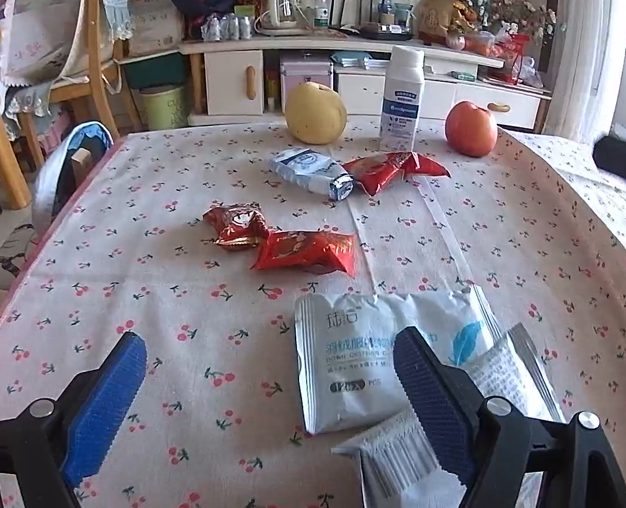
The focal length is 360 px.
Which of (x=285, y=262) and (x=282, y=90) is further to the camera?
(x=282, y=90)

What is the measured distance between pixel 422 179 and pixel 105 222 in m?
0.346

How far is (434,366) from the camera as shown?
3.62 inches

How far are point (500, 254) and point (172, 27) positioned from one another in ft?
5.121

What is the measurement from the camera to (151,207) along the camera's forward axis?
0.326 meters

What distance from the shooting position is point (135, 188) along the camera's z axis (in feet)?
1.152

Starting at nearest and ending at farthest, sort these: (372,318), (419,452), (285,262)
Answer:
(419,452) < (372,318) < (285,262)

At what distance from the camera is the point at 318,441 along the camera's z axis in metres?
0.173

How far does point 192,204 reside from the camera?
13.05 inches

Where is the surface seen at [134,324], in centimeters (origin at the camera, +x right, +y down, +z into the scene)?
(-12.3, 5.1, 22.1)

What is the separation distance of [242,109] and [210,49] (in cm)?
30.1

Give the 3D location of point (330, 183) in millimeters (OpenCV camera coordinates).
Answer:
(16, -66, 326)

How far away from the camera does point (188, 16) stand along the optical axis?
1.194m

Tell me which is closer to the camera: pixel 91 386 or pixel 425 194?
pixel 91 386

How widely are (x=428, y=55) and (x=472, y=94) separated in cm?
27.9

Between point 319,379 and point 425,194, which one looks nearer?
point 319,379

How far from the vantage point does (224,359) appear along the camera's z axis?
208 millimetres

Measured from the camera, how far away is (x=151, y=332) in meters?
0.218

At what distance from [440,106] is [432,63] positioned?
201 mm

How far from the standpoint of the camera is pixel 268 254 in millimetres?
267

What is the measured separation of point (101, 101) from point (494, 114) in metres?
1.756

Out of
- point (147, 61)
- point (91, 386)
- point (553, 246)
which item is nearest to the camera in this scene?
point (91, 386)

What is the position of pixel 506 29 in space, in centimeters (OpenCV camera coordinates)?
(100.5, -107.7, 129.2)
